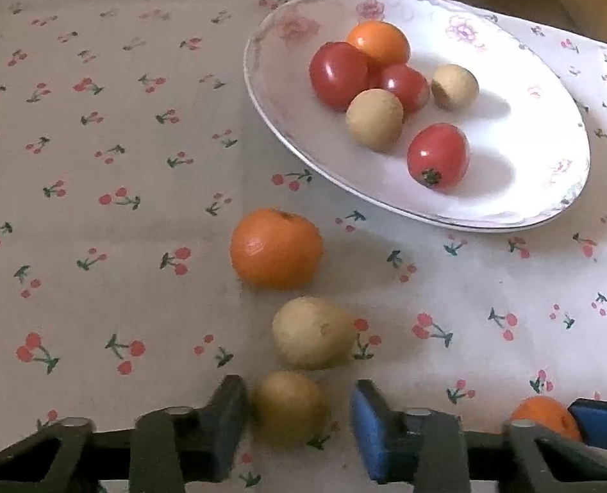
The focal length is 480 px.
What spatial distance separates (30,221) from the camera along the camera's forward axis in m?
0.193

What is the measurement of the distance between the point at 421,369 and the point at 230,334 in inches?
3.07

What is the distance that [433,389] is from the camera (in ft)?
0.599

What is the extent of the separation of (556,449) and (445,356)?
111mm

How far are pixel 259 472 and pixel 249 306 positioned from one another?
0.066m

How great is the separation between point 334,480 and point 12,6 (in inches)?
14.88

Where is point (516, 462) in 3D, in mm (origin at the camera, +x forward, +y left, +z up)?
(79, -41, -41)

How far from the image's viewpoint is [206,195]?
21.4cm

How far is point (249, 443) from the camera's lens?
0.162 metres

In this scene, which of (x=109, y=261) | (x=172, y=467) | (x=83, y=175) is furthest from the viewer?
(x=83, y=175)

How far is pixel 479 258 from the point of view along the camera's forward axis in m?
0.217

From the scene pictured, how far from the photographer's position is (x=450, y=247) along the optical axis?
0.710 feet

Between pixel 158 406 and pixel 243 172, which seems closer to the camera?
pixel 158 406

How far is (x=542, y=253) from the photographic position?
224 mm

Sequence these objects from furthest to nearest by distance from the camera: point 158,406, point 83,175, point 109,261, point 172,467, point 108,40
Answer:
point 108,40 > point 83,175 > point 109,261 > point 158,406 > point 172,467

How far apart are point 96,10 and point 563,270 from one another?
0.335m

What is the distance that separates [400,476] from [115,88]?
24.0 centimetres

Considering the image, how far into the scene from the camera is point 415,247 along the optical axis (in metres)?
0.214

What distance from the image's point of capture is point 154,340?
176 mm

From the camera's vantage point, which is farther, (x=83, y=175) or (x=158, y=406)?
(x=83, y=175)

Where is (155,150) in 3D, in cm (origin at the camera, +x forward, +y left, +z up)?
(22.5, 7.2, 4.8)

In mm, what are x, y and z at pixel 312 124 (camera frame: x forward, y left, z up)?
(231, -4, 60)
